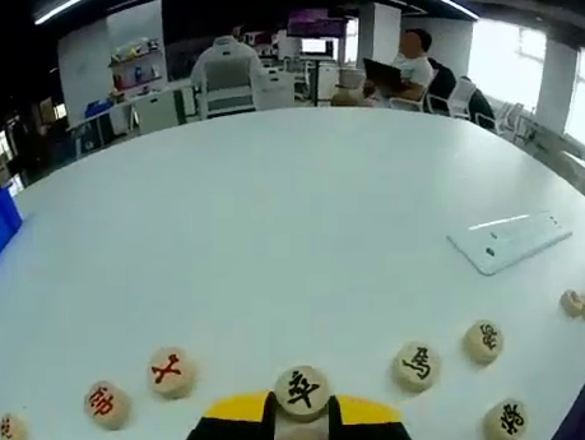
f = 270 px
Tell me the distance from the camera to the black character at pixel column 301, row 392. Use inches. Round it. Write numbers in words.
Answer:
Four inches.
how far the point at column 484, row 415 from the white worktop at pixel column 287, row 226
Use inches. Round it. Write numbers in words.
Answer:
Eight inches.
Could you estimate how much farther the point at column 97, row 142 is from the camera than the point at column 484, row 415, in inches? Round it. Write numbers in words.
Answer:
One hundred nine inches.
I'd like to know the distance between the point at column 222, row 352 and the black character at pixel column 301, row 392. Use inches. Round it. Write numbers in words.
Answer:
Two inches.
